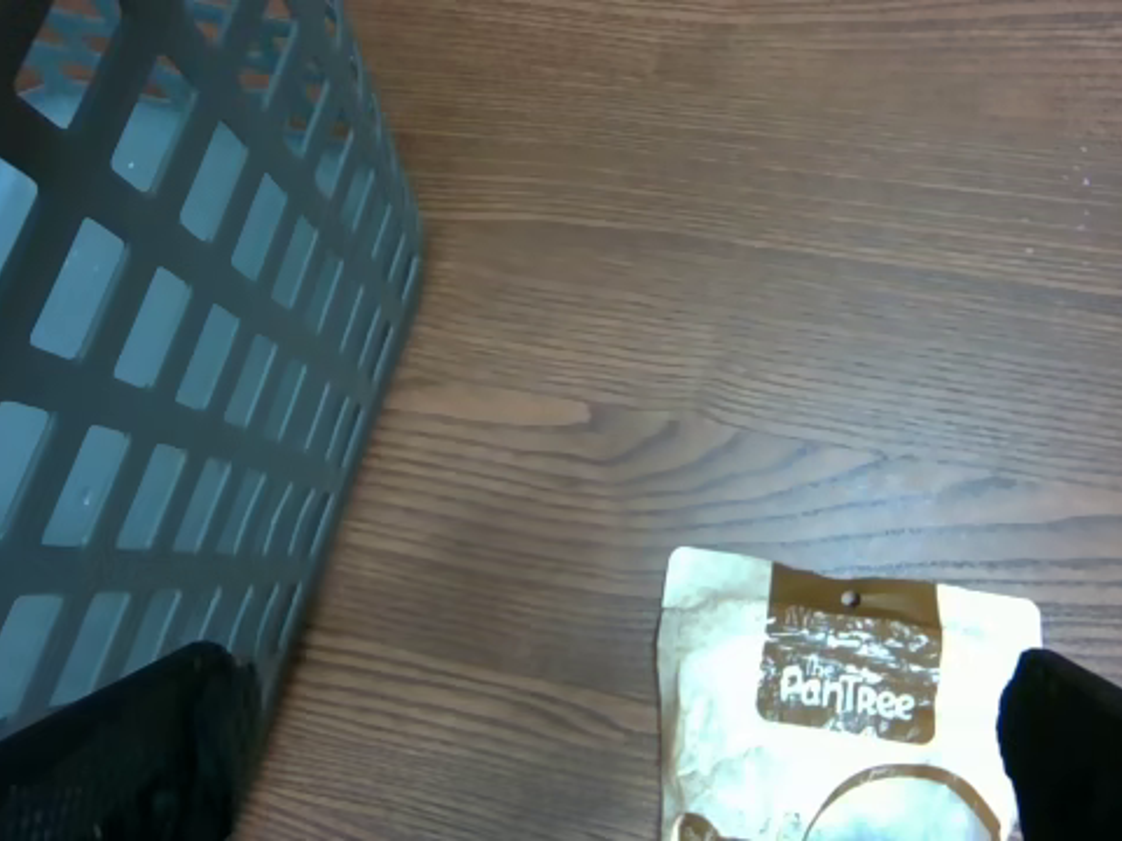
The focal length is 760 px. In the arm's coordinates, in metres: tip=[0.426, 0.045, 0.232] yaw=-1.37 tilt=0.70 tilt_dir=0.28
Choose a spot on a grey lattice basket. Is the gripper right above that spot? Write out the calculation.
Grey lattice basket: pixel (141, 232)
Spot straight below the gripper: (639, 635)
Gap right in the picture ~ -0.104 m
Gap up in the picture ~ 0.089 m
Picture right, in the arm's axes = (cos(yaw), sin(yaw)) = (cos(-1.37), sin(-1.37)) = (0.199, -0.980)
Picture up, in the arm's axes = (-sin(yaw), cos(yaw)) = (0.980, 0.199)
Move = gap right * picture right + gap up * picture up = -0.104 * (0.199, -0.980) + 0.089 * (0.980, 0.199) = (0.067, 0.120) m
Target = tip + move = (0.426, 0.045) + (0.067, 0.120) = (0.493, 0.165) m
Distance to move = sqrt(0.067**2 + 0.120**2) = 0.137 m
Lined up (within 0.02 m)? 0.137 >= 0.02, so no
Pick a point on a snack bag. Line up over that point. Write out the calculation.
Snack bag: pixel (830, 678)
Spot straight below the gripper: (639, 635)
Gap right in the picture ~ 0.080 m
Gap up in the picture ~ -0.016 m
Picture right, in the arm's axes = (cos(yaw), sin(yaw)) = (cos(-1.37), sin(-1.37)) = (0.199, -0.980)
Picture up, in the arm's axes = (-sin(yaw), cos(yaw)) = (0.980, 0.199)
Move = gap right * picture right + gap up * picture up = 0.080 * (0.199, -0.980) + (-0.016) * (0.980, 0.199) = (0.000, -0.082) m
Target = tip + move = (0.426, 0.045) + (0.000, -0.082) = (0.426, -0.037) m
Distance to move = sqrt(0.000**2 + (-0.082)**2) = 0.082 m
Lined up already (within 0.02 m)? 0.082 >= 0.02, so no
